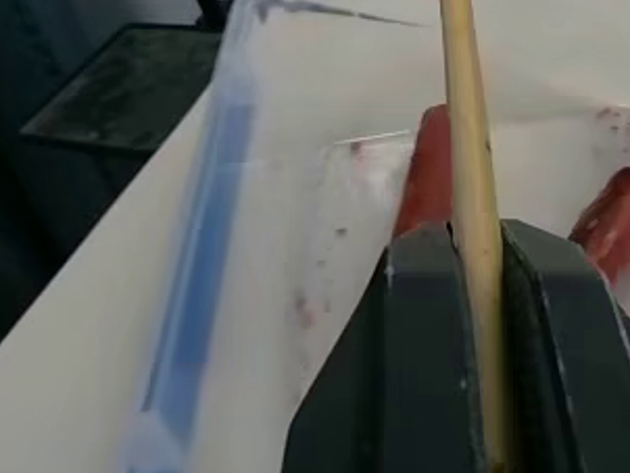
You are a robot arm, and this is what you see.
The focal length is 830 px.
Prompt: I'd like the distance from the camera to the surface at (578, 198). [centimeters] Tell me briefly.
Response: From where the picture was taken, the surface at (578, 198) is about 25.8cm away.

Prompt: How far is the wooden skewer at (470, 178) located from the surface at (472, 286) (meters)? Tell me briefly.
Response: From the wooden skewer at (470, 178) to the surface at (472, 286) it is 0.016m.

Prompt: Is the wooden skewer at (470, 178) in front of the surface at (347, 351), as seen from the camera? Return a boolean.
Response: false

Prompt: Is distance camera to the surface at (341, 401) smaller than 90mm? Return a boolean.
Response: true

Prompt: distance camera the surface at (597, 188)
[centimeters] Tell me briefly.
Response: The surface at (597, 188) is at a depth of 25.8cm.

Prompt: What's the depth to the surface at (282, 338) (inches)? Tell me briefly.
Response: Measured from the camera, the surface at (282, 338) is 9.9in away.

